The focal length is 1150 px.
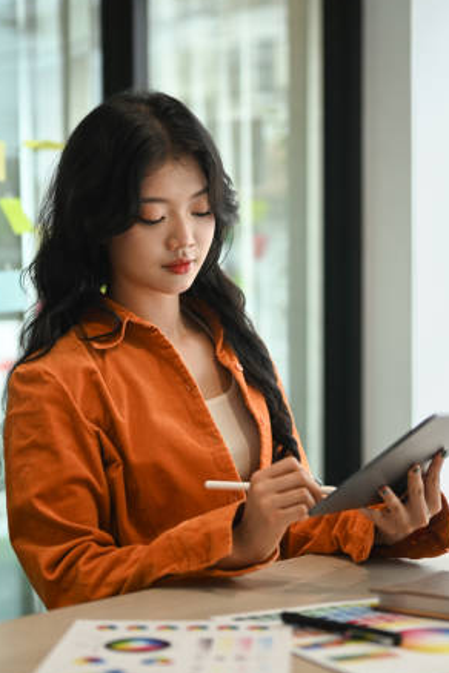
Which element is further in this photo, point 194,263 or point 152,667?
point 194,263

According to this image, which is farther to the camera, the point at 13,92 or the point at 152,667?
the point at 13,92

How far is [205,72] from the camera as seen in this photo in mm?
2748

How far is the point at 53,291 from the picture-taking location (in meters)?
1.55

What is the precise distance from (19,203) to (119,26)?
0.47 m

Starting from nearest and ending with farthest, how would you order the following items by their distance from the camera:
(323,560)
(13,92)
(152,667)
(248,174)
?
(152,667) → (323,560) → (13,92) → (248,174)

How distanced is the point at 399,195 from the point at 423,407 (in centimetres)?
56

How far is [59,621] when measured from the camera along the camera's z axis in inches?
42.8

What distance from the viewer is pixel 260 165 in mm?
2934

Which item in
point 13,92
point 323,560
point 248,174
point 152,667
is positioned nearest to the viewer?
point 152,667

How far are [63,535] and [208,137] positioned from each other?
561 mm

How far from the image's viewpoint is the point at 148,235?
57.6 inches

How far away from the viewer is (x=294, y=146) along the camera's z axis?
3.05 meters

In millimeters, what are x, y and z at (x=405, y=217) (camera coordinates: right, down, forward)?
(468, -309, 2987)

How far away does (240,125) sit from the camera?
287cm

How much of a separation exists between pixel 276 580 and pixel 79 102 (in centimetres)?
141

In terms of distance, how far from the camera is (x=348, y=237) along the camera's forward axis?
10.1ft

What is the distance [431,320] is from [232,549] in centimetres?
187

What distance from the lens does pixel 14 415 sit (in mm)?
1381

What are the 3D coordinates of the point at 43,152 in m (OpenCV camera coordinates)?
(-0.37, -0.37, 2.35)

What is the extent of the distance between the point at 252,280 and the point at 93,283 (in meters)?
1.38

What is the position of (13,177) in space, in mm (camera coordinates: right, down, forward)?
(-421, -317, 2297)

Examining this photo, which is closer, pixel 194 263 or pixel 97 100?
pixel 194 263
